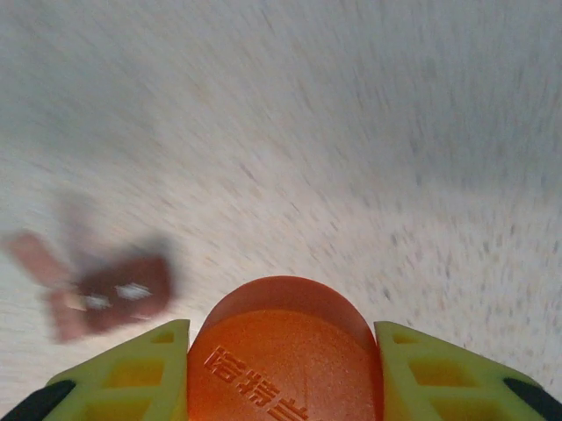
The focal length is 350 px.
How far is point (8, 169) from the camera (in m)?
0.26
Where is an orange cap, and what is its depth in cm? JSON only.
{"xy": [284, 351], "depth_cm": 7.0}
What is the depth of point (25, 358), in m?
0.26
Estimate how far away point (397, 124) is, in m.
0.20
